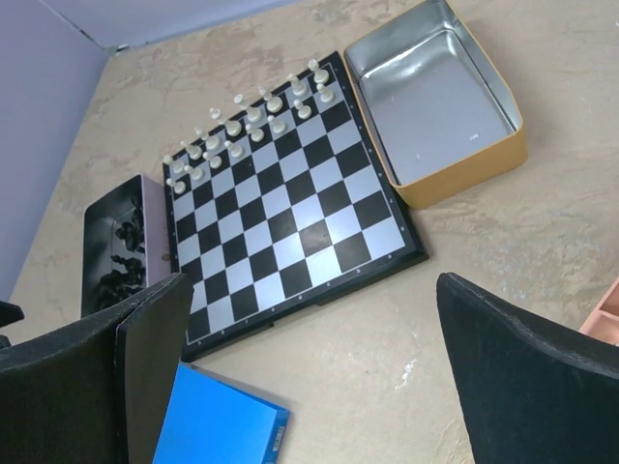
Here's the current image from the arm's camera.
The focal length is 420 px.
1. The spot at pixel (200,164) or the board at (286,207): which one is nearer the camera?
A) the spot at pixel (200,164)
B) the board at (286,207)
B) the board at (286,207)
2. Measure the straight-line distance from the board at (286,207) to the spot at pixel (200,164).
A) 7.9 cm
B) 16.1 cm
B) 16.1 cm
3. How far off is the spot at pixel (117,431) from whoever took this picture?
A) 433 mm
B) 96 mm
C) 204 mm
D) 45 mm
B) 96 mm
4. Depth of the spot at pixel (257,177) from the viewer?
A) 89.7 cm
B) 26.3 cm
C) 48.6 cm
C) 48.6 cm
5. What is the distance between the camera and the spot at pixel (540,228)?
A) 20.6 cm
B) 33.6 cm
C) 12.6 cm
B) 33.6 cm
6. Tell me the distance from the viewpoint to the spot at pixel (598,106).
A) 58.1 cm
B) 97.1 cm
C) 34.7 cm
C) 34.7 cm
